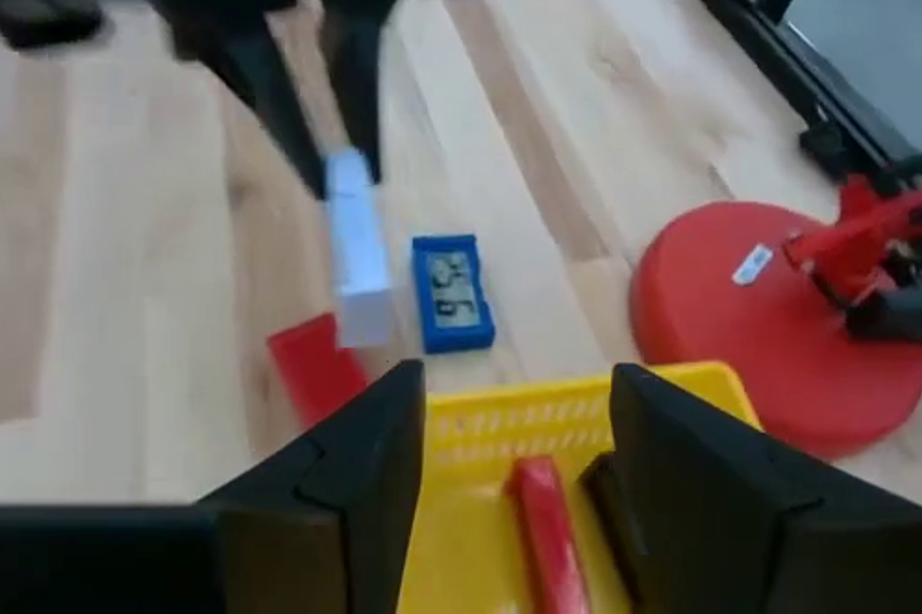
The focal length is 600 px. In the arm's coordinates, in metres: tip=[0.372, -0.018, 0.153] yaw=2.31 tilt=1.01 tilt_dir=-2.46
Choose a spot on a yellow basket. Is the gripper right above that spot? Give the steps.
Yellow basket: at (497, 426)
Spot straight below the gripper: (452, 577)
Gap right in the picture ≈ 0.013 m
Gap up in the picture ≈ 0.049 m
Picture right, in the arm's axes = (cos(yaw), sin(yaw)) = (cos(2.31), sin(2.31)) = (-0.674, 0.739)
Picture up, in the arm's axes = (-sin(yaw), cos(yaw)) = (-0.739, -0.674)
Move = gap right × picture right + gap up × picture up = 0.013 × (-0.674, 0.739) + 0.049 × (-0.739, -0.674) = (-0.045, -0.023) m
Target = tip + move = (0.372, -0.018) + (-0.045, -0.023) = (0.327, -0.041) m
Length of the move = √((-0.045)² + (-0.023)²) = 0.051 m
Lined up (within 0.02 m)? 0.051 ≥ 0.02, so no
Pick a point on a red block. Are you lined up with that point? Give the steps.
Red block: at (321, 370)
Spot straight below the gripper: (452, 577)
Gap right in the picture ≈ -0.063 m
Gap up in the picture ≈ 0.081 m
Picture right, in the arm's axes = (cos(yaw), sin(yaw)) = (cos(2.31), sin(2.31)) = (-0.674, 0.739)
Picture up, in the arm's axes = (-sin(yaw), cos(yaw)) = (-0.739, -0.674)
Move = gap right × picture right + gap up × picture up = -0.063 × (-0.674, 0.739) + 0.081 × (-0.739, -0.674) = (-0.017, -0.101) m
Target = tip + move = (0.372, -0.018) + (-0.017, -0.101) = (0.355, -0.119) m
Length of the move = √((-0.017)² + (-0.101)²) = 0.102 m
Lined up (within 0.02 m)? 0.102 ≥ 0.02, so no
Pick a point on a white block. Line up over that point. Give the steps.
White block: at (354, 219)
Spot straight below the gripper: (452, 577)
Gap right in the picture ≈ -0.044 m
Gap up in the picture ≈ 0.087 m
Picture right, in the arm's axes = (cos(yaw), sin(yaw)) = (cos(2.31), sin(2.31)) = (-0.674, 0.739)
Picture up, in the arm's axes = (-sin(yaw), cos(yaw)) = (-0.739, -0.674)
Move = gap right × picture right + gap up × picture up = -0.044 × (-0.674, 0.739) + 0.087 × (-0.739, -0.674) = (-0.035, -0.091) m
Target = tip + move = (0.372, -0.018) + (-0.035, -0.091) = (0.337, -0.109) m
Length of the move = √((-0.035)² + (-0.091)²) = 0.097 m
Lined up already (within 0.02 m)? 0.097 ≥ 0.02, so no
